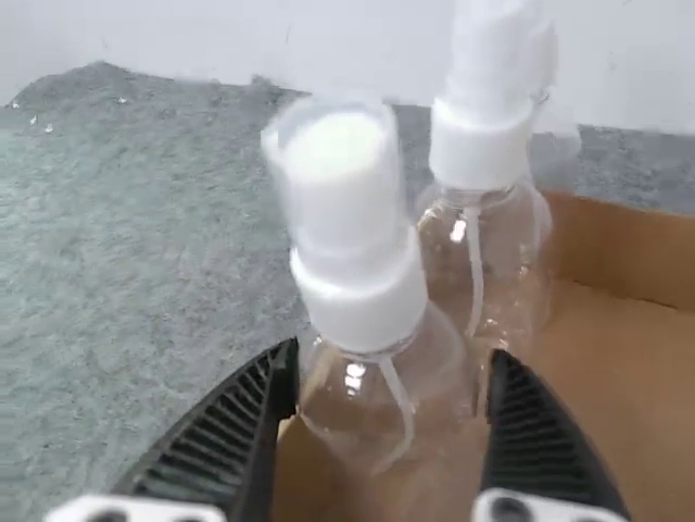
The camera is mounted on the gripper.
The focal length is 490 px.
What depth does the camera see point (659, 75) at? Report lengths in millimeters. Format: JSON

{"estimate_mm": 274}

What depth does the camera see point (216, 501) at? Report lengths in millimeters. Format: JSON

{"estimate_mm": 77}

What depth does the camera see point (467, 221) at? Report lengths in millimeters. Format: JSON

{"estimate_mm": 132}

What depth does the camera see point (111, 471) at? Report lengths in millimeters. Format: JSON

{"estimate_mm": 202}

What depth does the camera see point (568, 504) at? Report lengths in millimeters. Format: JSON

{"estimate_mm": 75}

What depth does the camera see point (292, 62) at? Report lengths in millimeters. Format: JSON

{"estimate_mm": 394}

